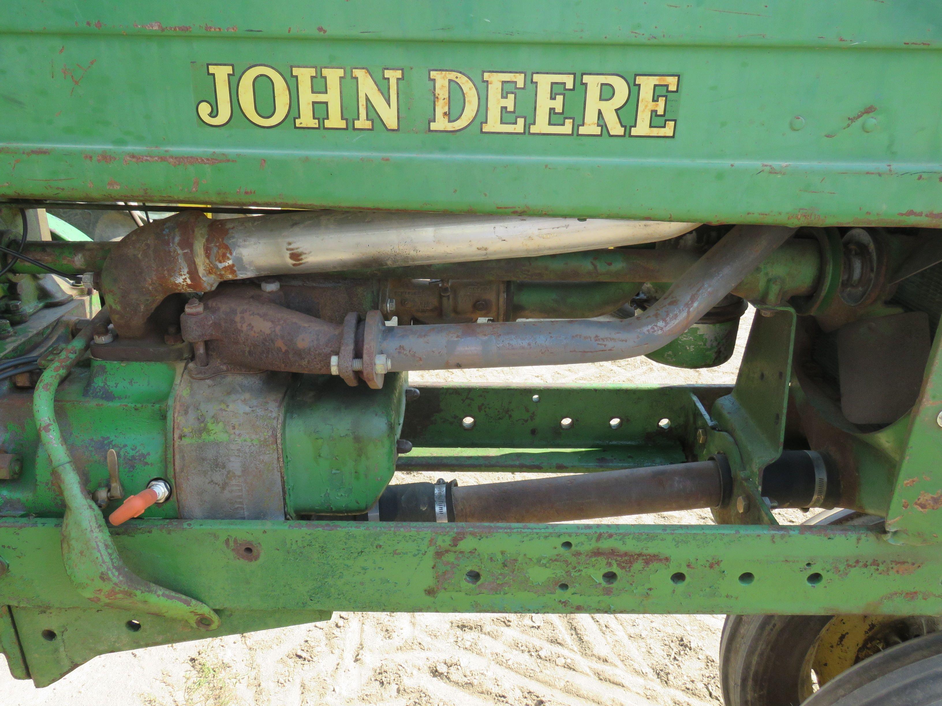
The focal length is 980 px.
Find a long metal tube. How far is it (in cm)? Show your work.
Location: (416, 237)
Edges: (224, 241), (695, 226)
Apparent size = √((695 - 224)² + (241 - 226)²) = 471 px
Real size ≈ 51.7 cm
Depth = focal length · real size / apparent size = 980 · 51.7 / 471 = 107.6 cm
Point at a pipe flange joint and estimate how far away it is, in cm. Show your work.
Location: (372, 351)
Edges: (373, 311), (374, 389)
Apparent size = √((374 - 373)² + (389 - 311)²) = 78 px
Real size ≈ 8.8 cm
Depth = focal length · real size / apparent size = 980 · 8.8 / 78 = 110.6 cm
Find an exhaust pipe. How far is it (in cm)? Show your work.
Location: (467, 343)
Edges: (185, 339), (792, 231)
Apparent size = √((792 - 185)² + (339 - 231)²) = 617 px
Real size ≈ 70.9 cm
Depth = focal length · real size / apparent size = 980 · 70.9 / 617 = 112.6 cm
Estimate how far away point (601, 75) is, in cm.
95.0
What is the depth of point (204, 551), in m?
1.106
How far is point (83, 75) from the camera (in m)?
0.948
